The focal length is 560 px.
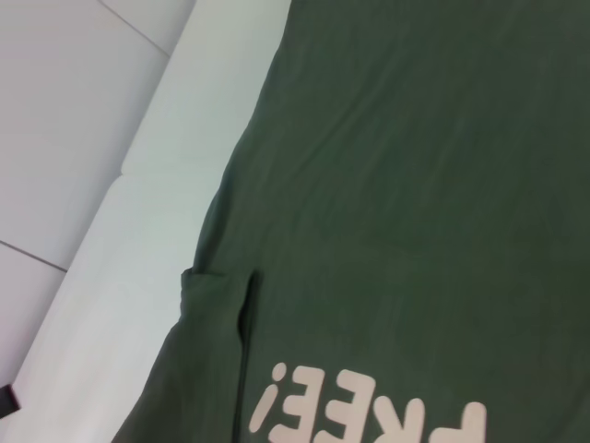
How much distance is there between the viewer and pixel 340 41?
56.5 centimetres

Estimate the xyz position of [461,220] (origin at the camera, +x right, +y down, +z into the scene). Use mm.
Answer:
(102, -2, 356)

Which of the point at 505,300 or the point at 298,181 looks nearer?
the point at 505,300

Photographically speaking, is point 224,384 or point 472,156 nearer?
point 472,156

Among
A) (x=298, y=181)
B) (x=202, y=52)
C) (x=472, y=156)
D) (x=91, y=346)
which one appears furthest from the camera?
(x=202, y=52)

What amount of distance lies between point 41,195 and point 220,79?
12.24 inches

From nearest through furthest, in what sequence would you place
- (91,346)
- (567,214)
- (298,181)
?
(567,214)
(298,181)
(91,346)

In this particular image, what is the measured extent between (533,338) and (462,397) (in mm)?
49

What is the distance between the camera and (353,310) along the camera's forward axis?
382 mm

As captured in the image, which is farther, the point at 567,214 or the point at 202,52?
the point at 202,52

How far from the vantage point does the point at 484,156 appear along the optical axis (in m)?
0.37

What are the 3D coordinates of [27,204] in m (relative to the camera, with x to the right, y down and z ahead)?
(-0.383, -0.027, 0.791)

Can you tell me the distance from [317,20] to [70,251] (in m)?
0.49

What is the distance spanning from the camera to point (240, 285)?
1.562 ft

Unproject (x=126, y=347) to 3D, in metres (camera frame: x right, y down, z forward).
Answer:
(-0.180, 0.128, 0.583)

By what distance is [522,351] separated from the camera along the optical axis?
0.29m

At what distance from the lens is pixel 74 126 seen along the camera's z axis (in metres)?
0.83

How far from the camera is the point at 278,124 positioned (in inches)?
22.47

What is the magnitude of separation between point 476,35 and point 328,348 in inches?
10.25

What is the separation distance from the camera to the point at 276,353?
1.361 feet

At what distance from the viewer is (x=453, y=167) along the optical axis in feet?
1.25

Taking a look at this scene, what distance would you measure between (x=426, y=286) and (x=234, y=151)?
0.32m

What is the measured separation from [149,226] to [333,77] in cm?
29.3
